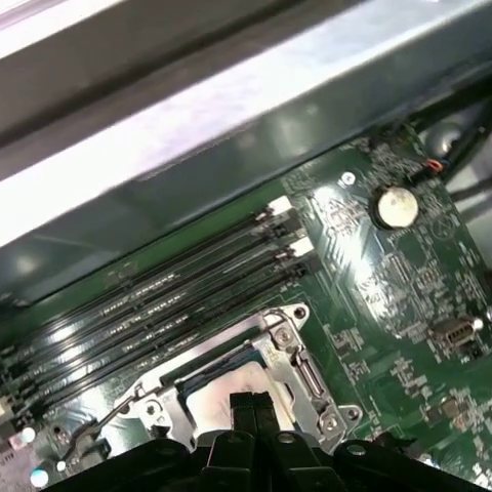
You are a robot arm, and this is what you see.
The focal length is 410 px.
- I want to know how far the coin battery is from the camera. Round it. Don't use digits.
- Twenty centimetres
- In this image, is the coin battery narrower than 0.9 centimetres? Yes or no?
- No
